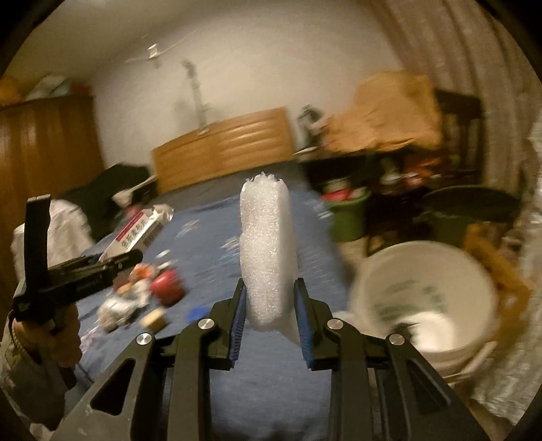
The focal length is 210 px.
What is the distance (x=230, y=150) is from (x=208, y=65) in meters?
1.008

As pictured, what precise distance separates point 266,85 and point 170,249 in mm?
1790

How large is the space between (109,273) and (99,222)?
2.007 meters

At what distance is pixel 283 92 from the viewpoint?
168.6 centimetres

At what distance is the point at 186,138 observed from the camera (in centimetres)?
188.9

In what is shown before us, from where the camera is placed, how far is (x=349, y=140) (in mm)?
1342

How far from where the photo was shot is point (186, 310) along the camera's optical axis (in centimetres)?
37.3

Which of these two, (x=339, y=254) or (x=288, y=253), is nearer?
(x=288, y=253)

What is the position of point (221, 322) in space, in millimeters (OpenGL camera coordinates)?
(-21, -39, -81)

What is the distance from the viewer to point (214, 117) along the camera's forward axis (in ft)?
5.963

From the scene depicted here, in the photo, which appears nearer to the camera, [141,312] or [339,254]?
[141,312]

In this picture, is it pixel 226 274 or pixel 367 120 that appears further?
pixel 367 120

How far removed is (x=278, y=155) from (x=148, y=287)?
170.8cm

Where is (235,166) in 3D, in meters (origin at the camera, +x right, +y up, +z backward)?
(-0.342, 0.631, -1.938)

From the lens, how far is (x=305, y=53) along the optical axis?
1475mm

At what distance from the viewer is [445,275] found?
1.047 feet

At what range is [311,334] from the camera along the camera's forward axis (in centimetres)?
7.1

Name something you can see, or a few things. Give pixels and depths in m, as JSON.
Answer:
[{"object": "red apple", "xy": [167, 287], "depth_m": 0.393}, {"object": "white bucket", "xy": [423, 306], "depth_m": 0.366}, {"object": "small tan block", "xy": [154, 318], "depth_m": 0.330}, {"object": "green bin", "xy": [349, 217], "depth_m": 1.317}]
